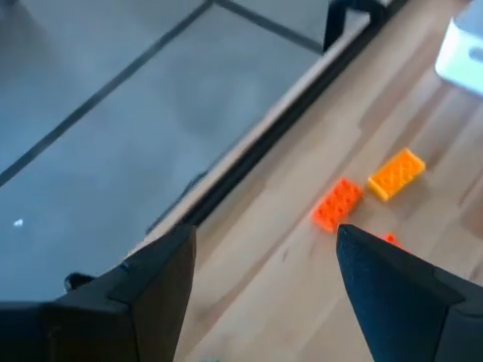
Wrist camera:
From the hand's current position, the block at pixel column 403, row 169 is to the right.
To be level with the block at pixel column 403, row 169, the gripper must still advance 11 inches.
